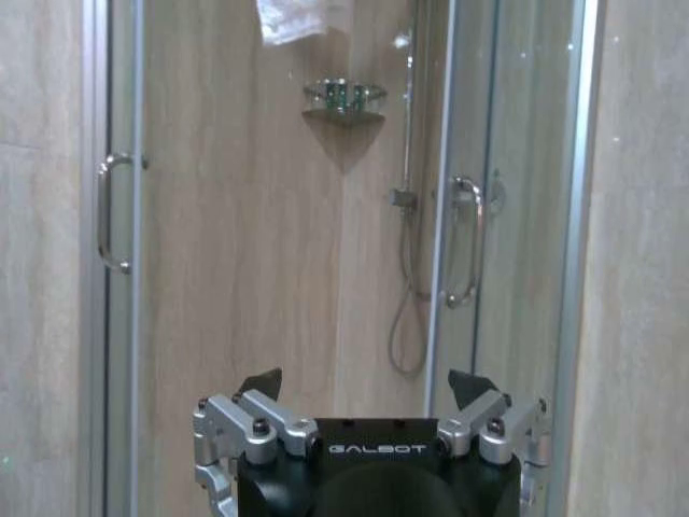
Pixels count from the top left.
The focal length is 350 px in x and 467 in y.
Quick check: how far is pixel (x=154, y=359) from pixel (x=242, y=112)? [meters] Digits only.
0.630
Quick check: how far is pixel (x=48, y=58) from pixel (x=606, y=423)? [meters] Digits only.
1.394
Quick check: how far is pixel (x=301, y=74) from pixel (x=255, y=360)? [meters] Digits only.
0.777
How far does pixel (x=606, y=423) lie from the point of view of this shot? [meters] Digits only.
0.717
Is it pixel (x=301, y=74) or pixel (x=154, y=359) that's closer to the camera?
pixel (x=154, y=359)
